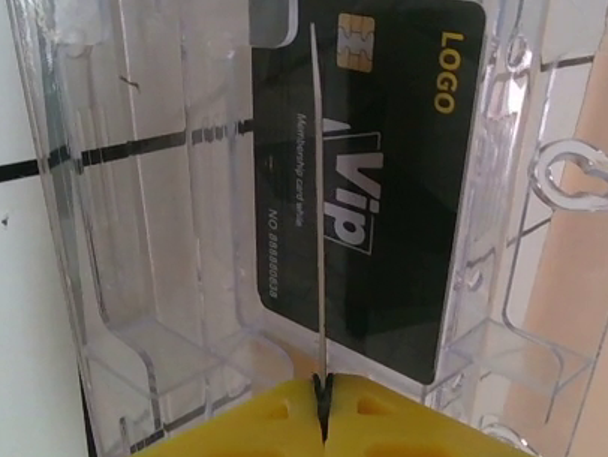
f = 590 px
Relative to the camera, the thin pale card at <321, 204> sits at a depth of 14 centimeters.
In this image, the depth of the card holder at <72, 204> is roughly 14 centimeters.
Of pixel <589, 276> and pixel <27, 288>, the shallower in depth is pixel <27, 288>.
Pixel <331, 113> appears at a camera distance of 13 centimeters.
